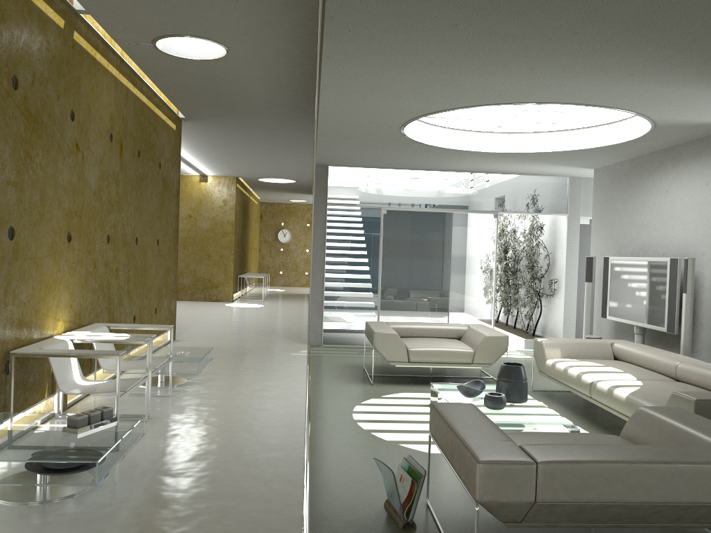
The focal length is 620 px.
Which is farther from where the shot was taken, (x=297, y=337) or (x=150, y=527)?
(x=297, y=337)

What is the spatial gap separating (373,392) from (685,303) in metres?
3.13

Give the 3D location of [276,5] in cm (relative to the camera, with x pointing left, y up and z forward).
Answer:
(62, 203, 483)

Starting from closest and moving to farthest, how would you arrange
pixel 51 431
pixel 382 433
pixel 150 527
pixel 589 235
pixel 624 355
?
1. pixel 150 527
2. pixel 51 431
3. pixel 382 433
4. pixel 624 355
5. pixel 589 235

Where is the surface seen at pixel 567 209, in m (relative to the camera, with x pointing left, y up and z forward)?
(-3.26, 0.87, 9.56)

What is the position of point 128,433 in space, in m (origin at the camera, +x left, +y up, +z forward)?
(1.34, -0.99, 3.67)

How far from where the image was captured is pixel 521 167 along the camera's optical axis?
8.77 metres

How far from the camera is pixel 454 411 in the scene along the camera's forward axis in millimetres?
3295

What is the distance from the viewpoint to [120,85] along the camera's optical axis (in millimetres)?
6351

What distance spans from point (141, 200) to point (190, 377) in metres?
2.18

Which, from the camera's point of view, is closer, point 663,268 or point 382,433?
point 382,433

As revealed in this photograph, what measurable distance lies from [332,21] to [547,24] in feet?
3.92

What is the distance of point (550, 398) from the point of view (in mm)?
6278

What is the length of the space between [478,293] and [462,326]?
2.10m

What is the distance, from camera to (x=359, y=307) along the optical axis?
937cm

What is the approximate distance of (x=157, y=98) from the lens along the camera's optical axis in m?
7.83

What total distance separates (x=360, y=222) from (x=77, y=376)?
5.37 meters

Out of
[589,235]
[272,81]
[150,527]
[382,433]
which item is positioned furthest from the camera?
[589,235]

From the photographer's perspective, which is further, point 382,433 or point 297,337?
point 297,337

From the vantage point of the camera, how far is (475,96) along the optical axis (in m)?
5.02

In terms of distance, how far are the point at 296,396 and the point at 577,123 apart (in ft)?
14.4

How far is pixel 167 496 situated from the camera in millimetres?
3472

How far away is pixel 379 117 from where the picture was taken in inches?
233
